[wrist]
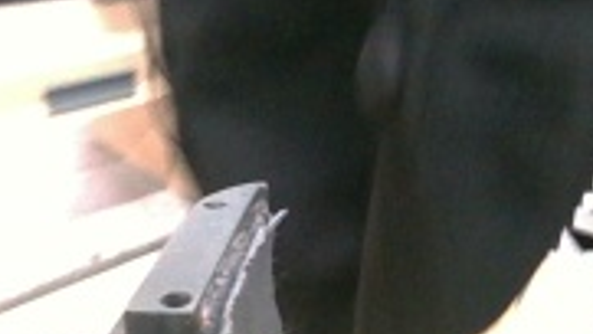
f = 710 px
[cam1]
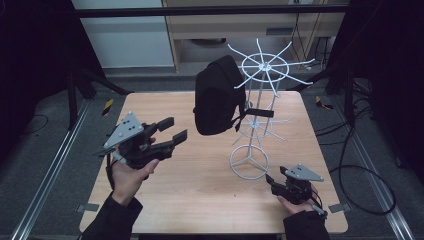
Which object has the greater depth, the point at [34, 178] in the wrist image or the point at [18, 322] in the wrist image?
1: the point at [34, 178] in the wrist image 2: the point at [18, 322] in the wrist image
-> 1
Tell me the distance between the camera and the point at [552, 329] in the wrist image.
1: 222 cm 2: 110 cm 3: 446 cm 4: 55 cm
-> 4
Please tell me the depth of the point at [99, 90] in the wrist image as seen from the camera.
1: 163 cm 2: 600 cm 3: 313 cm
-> 1
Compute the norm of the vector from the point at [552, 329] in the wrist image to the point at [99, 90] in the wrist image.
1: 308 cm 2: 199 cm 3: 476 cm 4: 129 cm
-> 4
